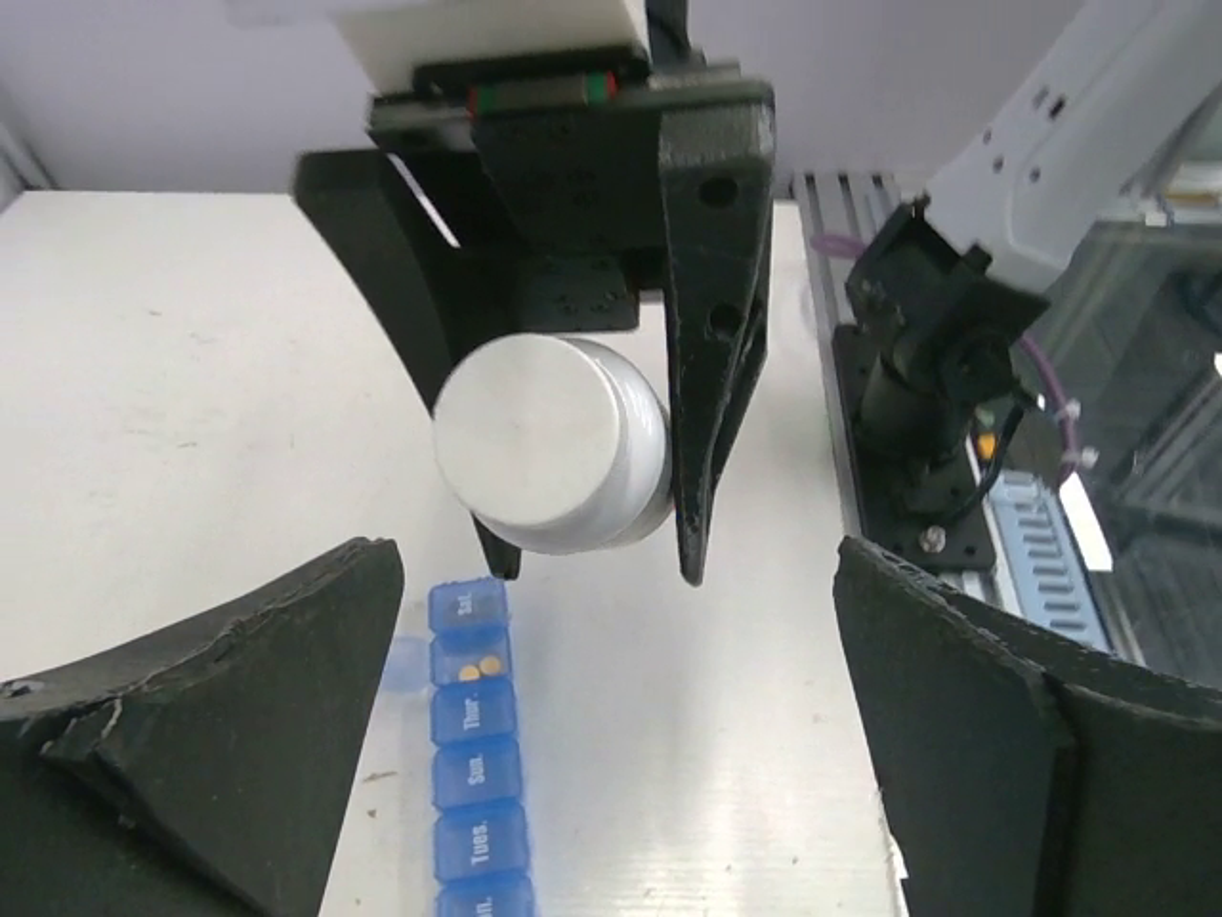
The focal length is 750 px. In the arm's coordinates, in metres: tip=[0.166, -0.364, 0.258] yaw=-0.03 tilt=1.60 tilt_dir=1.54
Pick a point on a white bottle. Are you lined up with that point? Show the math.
White bottle: at (548, 425)
Spot straight below the gripper: (632, 860)
Gap right in the image ≈ -0.013 m
Gap up in the image ≈ 0.020 m
Image right, in the arm's axes = (cos(yaw), sin(yaw)) = (cos(-0.03), sin(-0.03)) = (1.000, -0.030)
Image up, in the arm's axes = (-sin(yaw), cos(yaw)) = (0.030, 1.000)
Move = gap right * image right + gap up * image up = -0.013 * (1.000, -0.030) + 0.020 * (0.030, 1.000) = (-0.012, 0.020) m
Goal = tip + move = (0.166, -0.364) + (-0.012, 0.020) = (0.154, -0.344) m
Distance to move = sqrt((-0.012)^2 + 0.020^2) = 0.023 m
Lined up (within 0.02 m)? 0.023 >= 0.02, so no
